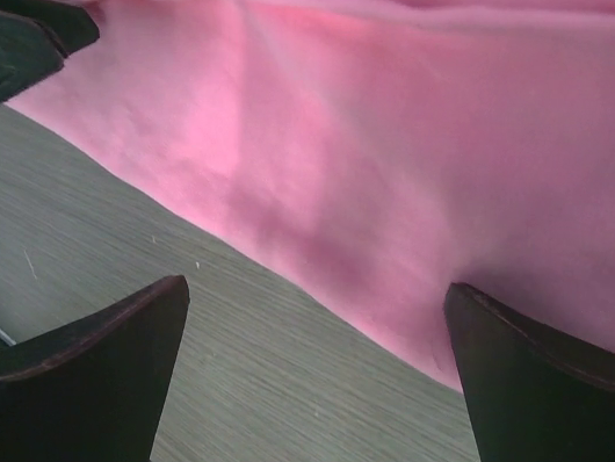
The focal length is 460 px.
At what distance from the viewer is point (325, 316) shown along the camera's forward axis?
18.9cm

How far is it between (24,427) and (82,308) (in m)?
0.275

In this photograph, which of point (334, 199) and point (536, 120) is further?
point (334, 199)

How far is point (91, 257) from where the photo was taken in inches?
11.60

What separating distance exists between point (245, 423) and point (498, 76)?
0.672ft

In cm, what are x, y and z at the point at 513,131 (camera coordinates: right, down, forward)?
(5.9, -2.8, 12.8)

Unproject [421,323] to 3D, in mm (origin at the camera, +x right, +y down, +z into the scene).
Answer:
(41, 33, 161)

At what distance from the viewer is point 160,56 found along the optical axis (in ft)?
0.683

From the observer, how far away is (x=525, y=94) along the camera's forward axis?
0.406 ft

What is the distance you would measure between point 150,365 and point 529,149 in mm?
120

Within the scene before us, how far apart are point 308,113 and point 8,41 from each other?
9.3 centimetres

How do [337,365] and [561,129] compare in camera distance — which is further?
[337,365]

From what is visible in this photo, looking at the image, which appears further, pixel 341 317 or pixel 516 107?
pixel 341 317

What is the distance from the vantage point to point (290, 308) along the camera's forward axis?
0.655 ft

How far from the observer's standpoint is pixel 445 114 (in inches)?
5.46

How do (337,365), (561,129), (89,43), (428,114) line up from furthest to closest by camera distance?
1. (89,43)
2. (337,365)
3. (428,114)
4. (561,129)

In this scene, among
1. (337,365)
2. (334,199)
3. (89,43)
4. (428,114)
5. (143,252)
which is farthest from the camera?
(143,252)

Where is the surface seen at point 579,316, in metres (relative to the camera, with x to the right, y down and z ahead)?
(0.080, 0.025, 0.129)

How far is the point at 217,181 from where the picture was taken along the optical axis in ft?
0.675

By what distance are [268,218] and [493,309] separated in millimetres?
106

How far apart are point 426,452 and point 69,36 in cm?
23.9

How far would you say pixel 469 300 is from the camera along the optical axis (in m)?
0.126

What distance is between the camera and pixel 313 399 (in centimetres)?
20.5
